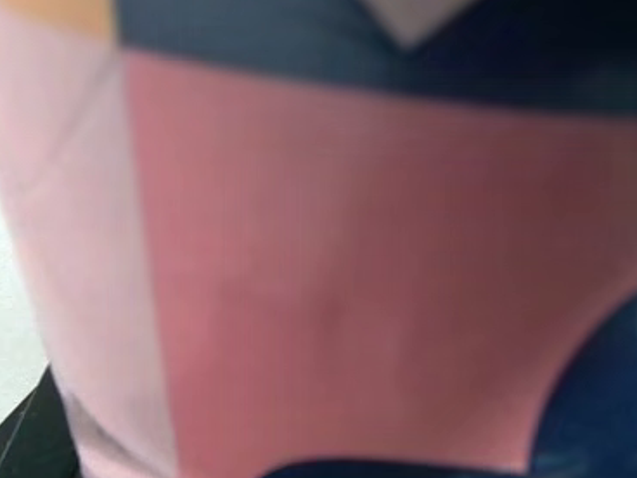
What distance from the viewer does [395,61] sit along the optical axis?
0.140 ft

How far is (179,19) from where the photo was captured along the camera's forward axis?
1.73 inches

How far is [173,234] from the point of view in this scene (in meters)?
0.050

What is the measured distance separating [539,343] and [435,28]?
25 millimetres

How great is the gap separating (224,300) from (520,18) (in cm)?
2.8

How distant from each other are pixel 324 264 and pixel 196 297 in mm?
10

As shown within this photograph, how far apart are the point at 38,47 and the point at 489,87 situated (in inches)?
1.21

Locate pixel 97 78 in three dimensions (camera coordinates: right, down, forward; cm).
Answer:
(-1.5, -1.1, 4.7)

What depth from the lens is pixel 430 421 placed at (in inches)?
2.13

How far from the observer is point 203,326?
0.173 ft

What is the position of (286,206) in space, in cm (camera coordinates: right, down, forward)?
(-0.2, -0.2, 4.8)

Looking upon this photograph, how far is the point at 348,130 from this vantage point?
4.5cm

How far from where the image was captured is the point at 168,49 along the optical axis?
1.76 inches

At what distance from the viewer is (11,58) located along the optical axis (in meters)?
0.049

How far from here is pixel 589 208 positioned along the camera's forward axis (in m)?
0.047

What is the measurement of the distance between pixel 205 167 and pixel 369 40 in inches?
0.55

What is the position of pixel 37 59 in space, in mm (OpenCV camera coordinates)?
(-20, -13, 48)
